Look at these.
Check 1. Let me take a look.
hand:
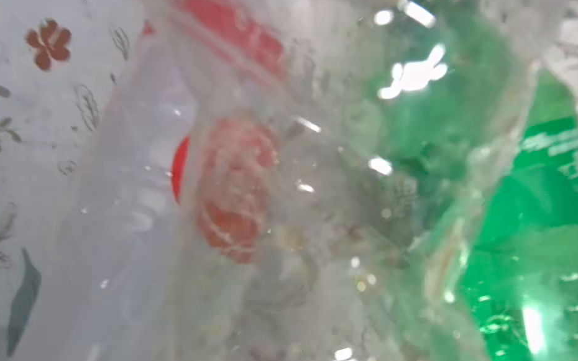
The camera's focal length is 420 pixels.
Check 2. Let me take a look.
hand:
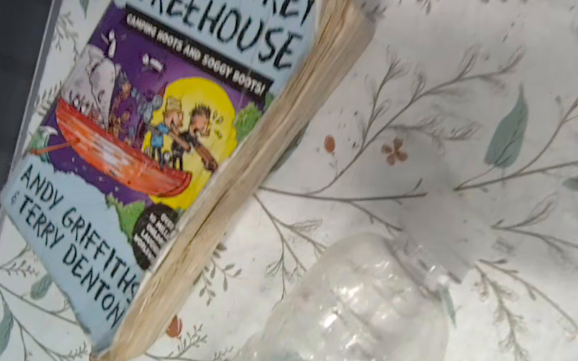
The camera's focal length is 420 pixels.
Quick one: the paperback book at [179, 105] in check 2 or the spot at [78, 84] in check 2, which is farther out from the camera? The spot at [78, 84] in check 2.
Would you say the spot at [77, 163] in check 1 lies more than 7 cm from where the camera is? Yes.
